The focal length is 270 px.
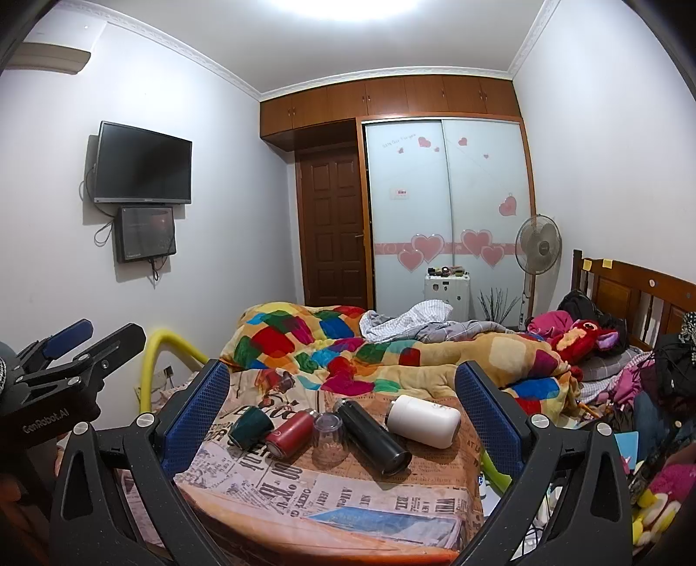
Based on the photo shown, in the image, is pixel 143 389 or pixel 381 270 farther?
pixel 381 270

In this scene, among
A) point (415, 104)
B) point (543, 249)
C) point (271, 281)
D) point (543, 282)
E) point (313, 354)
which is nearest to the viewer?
point (313, 354)

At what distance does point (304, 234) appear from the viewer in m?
3.198

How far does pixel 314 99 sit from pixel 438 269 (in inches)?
79.31

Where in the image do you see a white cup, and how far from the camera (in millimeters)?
(424, 420), 440 millimeters

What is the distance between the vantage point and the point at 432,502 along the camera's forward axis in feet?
1.037

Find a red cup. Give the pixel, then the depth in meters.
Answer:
[288,435], 0.457 meters

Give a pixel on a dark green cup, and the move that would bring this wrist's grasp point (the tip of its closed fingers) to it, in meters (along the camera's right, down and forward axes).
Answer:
(250, 426), offset (-0.185, 0.248, 0.353)

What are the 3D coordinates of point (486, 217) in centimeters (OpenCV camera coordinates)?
(126.5, -60.7, 202.6)

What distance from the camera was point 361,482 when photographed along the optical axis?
38.7 centimetres

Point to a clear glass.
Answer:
(330,437)

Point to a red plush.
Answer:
[582, 335]

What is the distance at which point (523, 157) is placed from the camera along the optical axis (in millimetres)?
1793

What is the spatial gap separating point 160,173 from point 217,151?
725 mm

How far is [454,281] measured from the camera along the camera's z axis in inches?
74.56

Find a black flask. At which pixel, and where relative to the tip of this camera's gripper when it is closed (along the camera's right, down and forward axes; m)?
(374, 435), offset (0.062, 0.230, 0.304)

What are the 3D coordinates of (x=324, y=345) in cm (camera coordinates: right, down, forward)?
(-6.7, 25.7, 118.2)

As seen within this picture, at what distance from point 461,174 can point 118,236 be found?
2513 millimetres

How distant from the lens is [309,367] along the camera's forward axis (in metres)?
1.015

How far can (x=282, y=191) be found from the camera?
2.974 metres

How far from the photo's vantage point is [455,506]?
0.296 m

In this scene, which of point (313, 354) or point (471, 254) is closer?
point (313, 354)

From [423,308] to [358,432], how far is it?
35.79 inches
